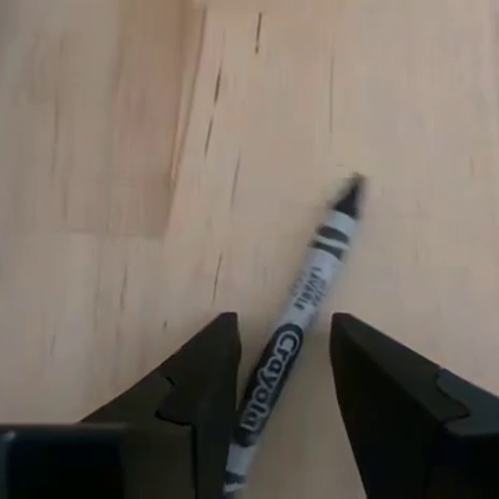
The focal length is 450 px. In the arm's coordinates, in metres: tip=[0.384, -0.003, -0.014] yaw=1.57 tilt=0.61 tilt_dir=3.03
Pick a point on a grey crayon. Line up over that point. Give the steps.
Grey crayon: pixel (333, 237)
Spot straight below the gripper: (289, 328)
Gap right in the picture ≈ 0.009 m
Gap up in the picture ≈ 0.021 m
Picture right, in the arm's axes = (cos(yaw), sin(yaw)) = (cos(1.57), sin(1.57)) = (0.001, 1.000)
Picture up, in the arm's axes = (-sin(yaw), cos(yaw)) = (-1.000, 0.001)
Move = gap right · picture right + gap up · picture up = 0.009 · (0.001, 1.000) + 0.021 · (-1.000, 0.001) = (-0.021, 0.009) m
New position = tip + move = (0.384, -0.003) + (-0.021, 0.009) = (0.363, 0.006) m
Distance to move = √((-0.021)² + 0.009²) = 0.023 m
Already lined up (within 0.02 m)? 0.023 ≥ 0.02, so no
